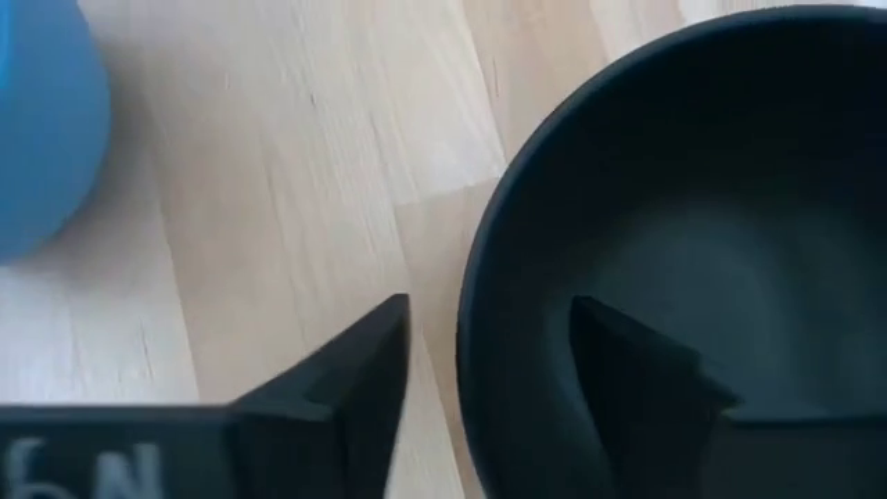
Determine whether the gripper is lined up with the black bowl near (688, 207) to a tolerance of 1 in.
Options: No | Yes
No
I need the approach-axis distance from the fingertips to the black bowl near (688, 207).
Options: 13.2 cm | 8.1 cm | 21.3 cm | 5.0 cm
5.0 cm
